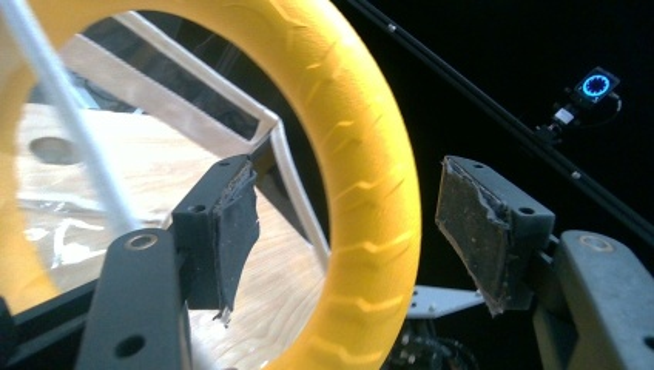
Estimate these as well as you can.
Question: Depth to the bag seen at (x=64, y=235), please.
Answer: 11.5 inches

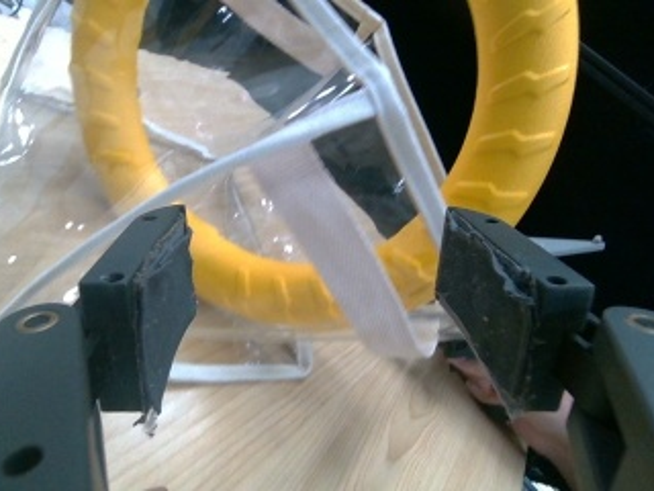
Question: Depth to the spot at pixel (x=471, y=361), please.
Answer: 16.8 inches

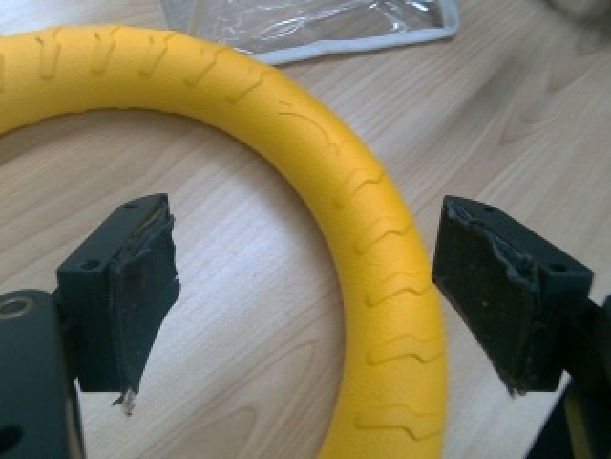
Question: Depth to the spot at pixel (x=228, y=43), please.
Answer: 10.4 inches

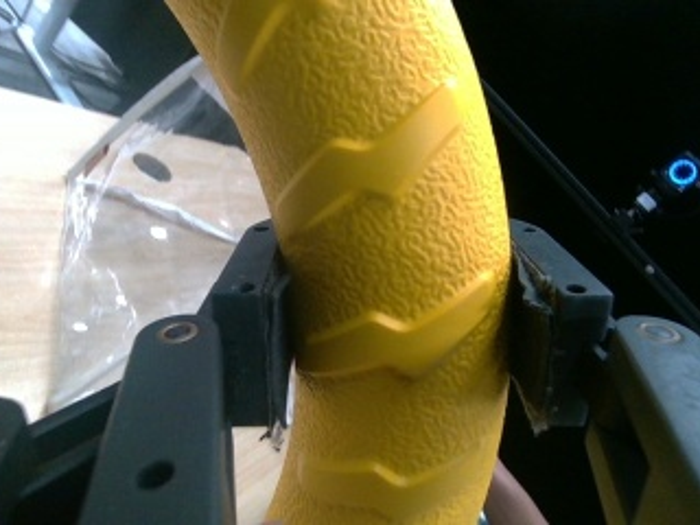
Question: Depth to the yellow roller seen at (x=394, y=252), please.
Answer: 3.1 inches

